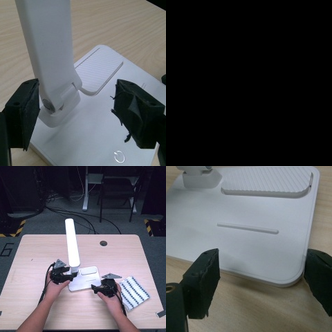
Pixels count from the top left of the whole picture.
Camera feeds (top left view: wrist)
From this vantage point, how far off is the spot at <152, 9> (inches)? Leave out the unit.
16.6

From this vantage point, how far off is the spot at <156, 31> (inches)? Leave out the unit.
13.8

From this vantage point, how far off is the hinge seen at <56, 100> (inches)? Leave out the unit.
4.4

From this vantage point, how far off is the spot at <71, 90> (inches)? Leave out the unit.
4.9

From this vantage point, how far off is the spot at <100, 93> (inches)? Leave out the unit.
6.8

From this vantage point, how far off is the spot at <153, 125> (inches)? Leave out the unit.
3.0

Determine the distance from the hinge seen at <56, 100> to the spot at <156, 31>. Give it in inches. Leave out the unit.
12.7

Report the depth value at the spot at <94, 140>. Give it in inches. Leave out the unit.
5.5

